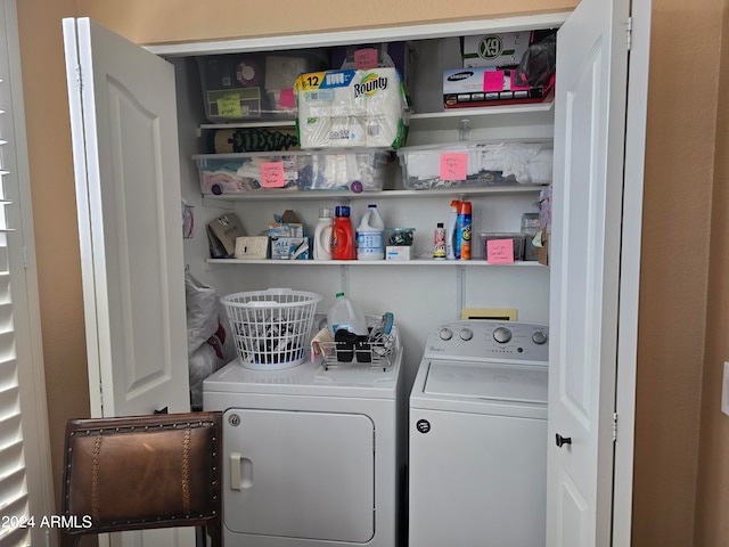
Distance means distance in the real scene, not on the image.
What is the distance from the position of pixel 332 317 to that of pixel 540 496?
3.56 feet

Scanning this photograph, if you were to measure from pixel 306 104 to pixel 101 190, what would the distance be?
0.93m

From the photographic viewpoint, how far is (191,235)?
2.14 m

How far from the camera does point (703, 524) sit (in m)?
1.27

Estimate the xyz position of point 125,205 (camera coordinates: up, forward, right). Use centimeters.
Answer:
(20, 138, -70)

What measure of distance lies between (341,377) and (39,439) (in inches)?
39.8

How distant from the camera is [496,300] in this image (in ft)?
7.54

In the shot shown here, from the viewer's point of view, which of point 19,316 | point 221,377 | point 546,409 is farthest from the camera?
point 221,377

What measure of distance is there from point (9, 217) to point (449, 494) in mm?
1663

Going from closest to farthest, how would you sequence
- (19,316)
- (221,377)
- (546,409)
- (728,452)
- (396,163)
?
(728,452) → (19,316) → (546,409) → (221,377) → (396,163)

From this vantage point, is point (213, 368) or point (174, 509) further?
point (213, 368)

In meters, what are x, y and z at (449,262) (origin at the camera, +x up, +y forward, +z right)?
(0.05, 2.07, 0.38)

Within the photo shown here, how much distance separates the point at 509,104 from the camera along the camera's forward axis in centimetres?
191

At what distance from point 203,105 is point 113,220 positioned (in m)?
1.21

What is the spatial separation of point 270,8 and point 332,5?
0.21 metres

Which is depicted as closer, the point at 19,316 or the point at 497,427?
the point at 19,316

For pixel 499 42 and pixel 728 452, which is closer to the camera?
pixel 728 452

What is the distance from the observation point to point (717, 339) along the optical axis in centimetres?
120

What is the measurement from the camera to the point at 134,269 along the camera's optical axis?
142 centimetres

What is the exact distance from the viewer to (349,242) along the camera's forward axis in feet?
7.19

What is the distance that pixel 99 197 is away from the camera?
1261mm

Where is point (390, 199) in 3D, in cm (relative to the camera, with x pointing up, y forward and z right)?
(37, 235, 13)

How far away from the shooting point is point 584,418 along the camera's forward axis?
1.12m
